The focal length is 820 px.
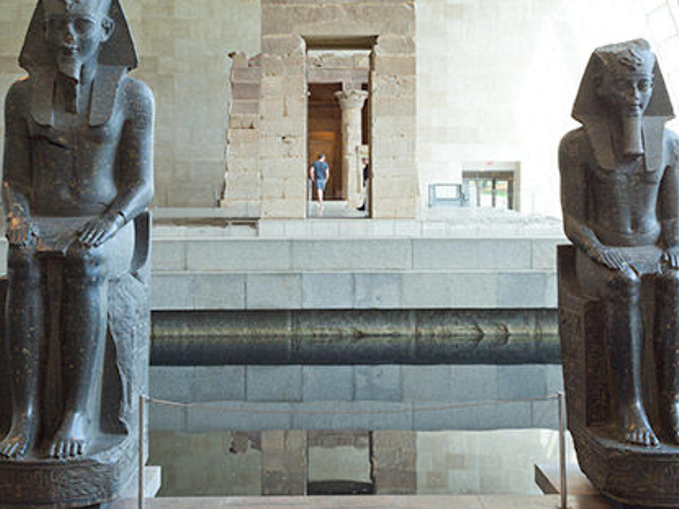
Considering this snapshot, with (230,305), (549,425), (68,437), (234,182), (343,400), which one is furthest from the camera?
(234,182)

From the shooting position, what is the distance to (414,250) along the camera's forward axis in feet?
28.0

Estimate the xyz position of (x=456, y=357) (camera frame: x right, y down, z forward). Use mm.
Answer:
(1164, 1015, 8227)

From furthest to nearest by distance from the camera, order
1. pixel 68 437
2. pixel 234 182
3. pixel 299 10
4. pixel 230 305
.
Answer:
pixel 234 182, pixel 299 10, pixel 230 305, pixel 68 437

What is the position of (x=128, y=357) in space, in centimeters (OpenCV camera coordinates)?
(-105, 51, 411)

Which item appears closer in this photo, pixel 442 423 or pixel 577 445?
pixel 577 445

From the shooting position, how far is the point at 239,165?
17.9 meters

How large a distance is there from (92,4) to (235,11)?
1913cm

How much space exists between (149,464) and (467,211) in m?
14.5

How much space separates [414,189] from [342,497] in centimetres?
925

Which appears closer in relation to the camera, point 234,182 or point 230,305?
point 230,305

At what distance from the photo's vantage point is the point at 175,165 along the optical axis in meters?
22.4

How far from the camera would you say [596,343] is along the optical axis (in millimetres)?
4085

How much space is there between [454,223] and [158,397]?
27.5 feet

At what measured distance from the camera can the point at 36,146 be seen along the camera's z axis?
404 centimetres

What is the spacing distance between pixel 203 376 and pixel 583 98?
14.5 feet

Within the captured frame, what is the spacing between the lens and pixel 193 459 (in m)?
4.96

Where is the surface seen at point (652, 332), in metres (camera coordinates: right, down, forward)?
(1.50, 0.37, 3.96)

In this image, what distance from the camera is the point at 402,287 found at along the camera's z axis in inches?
335

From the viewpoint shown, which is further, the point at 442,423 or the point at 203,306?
the point at 203,306

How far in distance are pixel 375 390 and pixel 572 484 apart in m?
2.94

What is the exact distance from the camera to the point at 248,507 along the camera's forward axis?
388 cm

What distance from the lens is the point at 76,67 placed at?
391 cm
